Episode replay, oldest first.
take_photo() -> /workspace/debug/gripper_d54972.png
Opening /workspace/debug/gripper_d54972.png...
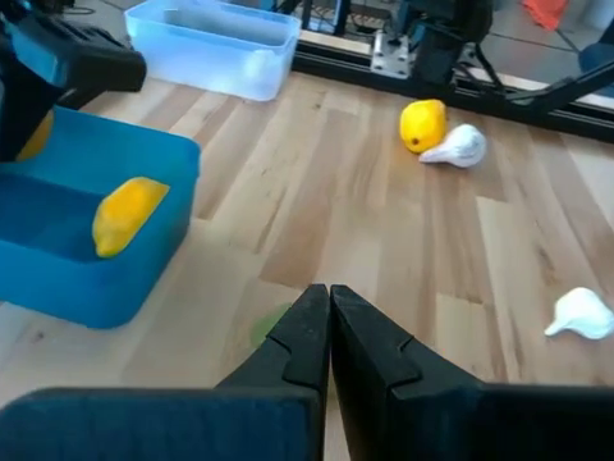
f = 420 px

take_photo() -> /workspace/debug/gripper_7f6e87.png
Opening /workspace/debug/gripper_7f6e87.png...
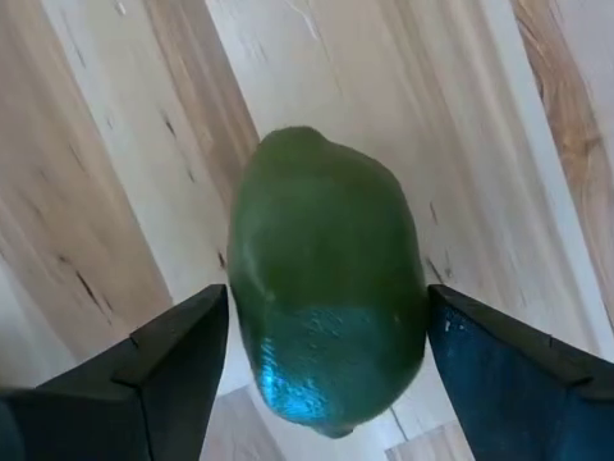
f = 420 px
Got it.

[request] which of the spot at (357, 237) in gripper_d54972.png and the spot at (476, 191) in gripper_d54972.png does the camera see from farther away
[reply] Comparing the spot at (476, 191) in gripper_d54972.png and the spot at (357, 237) in gripper_d54972.png, the more distant object is the spot at (476, 191) in gripper_d54972.png.
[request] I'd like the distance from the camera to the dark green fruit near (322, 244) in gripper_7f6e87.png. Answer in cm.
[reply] Looking through the camera, the dark green fruit near (322, 244) in gripper_7f6e87.png is about 9.0 cm away.
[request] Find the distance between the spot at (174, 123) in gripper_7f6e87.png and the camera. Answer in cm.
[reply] The range from the camera to the spot at (174, 123) in gripper_7f6e87.png is 12.4 cm.
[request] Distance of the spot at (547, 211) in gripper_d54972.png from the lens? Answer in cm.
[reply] Relative to the camera, the spot at (547, 211) in gripper_d54972.png sits at a depth of 40.7 cm.
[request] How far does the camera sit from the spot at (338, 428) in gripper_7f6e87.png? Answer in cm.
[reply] The depth at the spot at (338, 428) in gripper_7f6e87.png is 9.5 cm.
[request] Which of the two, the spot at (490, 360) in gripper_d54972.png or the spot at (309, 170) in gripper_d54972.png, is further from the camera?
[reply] When the spot at (490, 360) in gripper_d54972.png and the spot at (309, 170) in gripper_d54972.png are compared by camera distance, the farther is the spot at (309, 170) in gripper_d54972.png.
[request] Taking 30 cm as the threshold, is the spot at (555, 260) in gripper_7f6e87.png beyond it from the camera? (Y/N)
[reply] N
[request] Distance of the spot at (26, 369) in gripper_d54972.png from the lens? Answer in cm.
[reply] The spot at (26, 369) in gripper_d54972.png is at a depth of 21.6 cm.
